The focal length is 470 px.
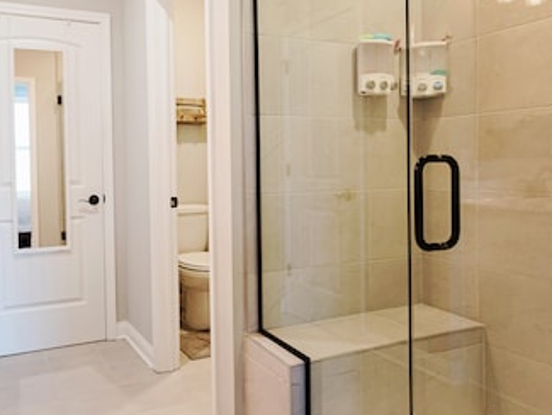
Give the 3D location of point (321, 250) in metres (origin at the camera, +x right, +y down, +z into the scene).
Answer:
(0.17, 0.17, 2.05)

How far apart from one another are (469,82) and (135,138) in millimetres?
1806

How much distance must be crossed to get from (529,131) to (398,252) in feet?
2.25

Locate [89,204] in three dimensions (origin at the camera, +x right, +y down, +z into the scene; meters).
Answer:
(-1.22, -0.02, 2.86)

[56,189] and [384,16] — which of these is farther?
[56,189]

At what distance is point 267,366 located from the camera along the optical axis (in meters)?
1.79

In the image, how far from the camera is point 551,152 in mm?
1985

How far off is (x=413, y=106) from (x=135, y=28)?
164 cm

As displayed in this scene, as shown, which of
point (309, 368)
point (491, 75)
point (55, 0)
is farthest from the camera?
point (55, 0)

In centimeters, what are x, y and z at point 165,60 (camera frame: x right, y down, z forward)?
(-62, -82, 246)

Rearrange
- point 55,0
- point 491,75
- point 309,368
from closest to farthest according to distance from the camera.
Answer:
point 309,368, point 491,75, point 55,0

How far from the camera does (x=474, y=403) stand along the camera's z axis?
2224 millimetres

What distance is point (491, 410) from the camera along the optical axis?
7.34 ft

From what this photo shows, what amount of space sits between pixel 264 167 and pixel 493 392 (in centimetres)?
134

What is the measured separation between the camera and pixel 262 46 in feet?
6.17

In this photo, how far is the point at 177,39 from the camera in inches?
138

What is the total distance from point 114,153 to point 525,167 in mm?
2181

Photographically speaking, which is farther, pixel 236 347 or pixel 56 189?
pixel 56 189

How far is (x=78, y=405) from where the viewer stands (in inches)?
87.7

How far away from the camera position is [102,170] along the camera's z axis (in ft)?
9.44

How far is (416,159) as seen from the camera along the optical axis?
6.93 feet

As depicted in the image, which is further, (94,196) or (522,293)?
(94,196)

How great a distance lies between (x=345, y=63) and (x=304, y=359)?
1.17m
